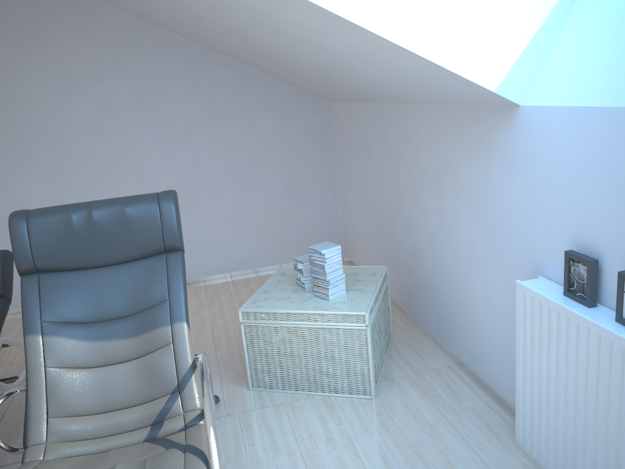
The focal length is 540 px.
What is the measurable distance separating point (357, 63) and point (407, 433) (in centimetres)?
185

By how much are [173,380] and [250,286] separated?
8.38 ft

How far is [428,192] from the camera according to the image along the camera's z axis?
3.26 meters

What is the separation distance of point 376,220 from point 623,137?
2.56 meters

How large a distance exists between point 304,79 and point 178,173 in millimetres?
1459

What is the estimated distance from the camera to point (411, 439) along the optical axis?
2.58 metres

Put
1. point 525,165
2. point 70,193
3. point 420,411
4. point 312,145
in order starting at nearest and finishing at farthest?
point 525,165 → point 420,411 → point 70,193 → point 312,145

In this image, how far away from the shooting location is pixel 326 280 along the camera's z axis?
9.76 ft

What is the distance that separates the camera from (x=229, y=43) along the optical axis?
3839 mm

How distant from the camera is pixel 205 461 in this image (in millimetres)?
1738

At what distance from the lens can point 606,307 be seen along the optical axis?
6.43 ft

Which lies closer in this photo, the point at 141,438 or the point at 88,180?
the point at 141,438

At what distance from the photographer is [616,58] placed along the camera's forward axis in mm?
1853

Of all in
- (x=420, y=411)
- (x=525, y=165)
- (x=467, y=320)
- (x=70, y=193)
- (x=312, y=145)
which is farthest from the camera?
(x=312, y=145)

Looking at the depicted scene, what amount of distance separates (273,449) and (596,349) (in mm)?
1525

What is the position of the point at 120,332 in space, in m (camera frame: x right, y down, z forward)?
(-0.84, 0.43, 2.37)

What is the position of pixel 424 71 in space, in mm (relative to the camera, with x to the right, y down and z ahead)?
(486, -705, 2347)

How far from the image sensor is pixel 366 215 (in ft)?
14.8

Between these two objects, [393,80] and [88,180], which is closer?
[393,80]

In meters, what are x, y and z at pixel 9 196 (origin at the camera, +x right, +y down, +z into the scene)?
(-2.53, -0.31, 4.52)

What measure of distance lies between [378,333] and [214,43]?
8.26ft

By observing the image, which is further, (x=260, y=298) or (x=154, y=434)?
(x=260, y=298)

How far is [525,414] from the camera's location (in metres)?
2.36
